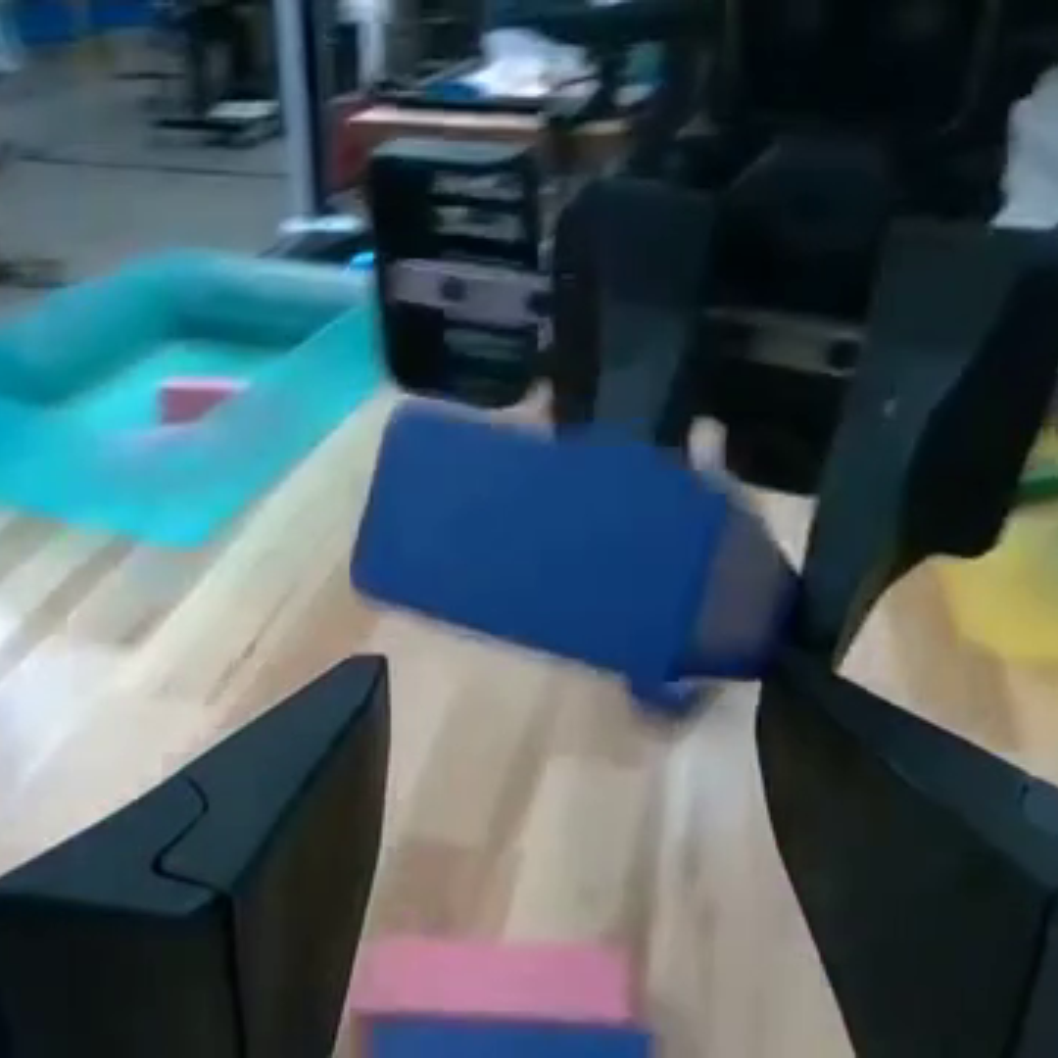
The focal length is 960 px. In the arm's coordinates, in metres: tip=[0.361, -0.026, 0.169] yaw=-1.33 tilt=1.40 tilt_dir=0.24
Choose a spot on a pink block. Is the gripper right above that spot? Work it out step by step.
Pink block: pixel (427, 980)
Going straight down, the gripper lands: below the picture
Offset right in the picture ≈ -0.026 m
Offset up in the picture ≈ 0.078 m
Picture right, in the arm's axes = (cos(yaw), sin(yaw)) = (cos(-1.33), sin(-1.33)) = (0.238, -0.971)
Picture up, in the arm's axes = (-sin(yaw), cos(yaw)) = (0.971, 0.238)
Move = offset right × picture right + offset up × picture up = -0.026 × (0.238, -0.971) + 0.078 × (0.971, 0.238) = (0.070, 0.044) m
Target = tip + move = (0.361, -0.026) + (0.070, 0.044) = (0.431, 0.018) m
Distance to move = √(0.070² + 0.044²) = 0.083 m
Lined up (within 0.02 m)? 0.083 ≥ 0.02, so no
